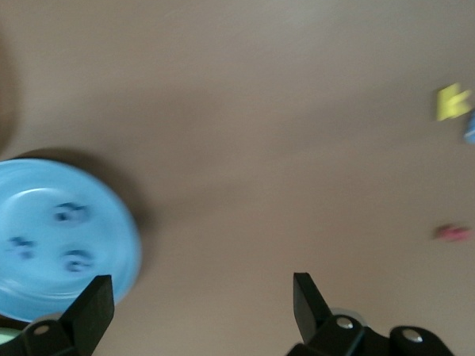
Along the gripper's pointing direction, the dark red letter at (456, 235) lies ahead of the fingertips by 20.6 cm.
With respect to the fingers, the dark red letter at (456, 235) is located on the right.
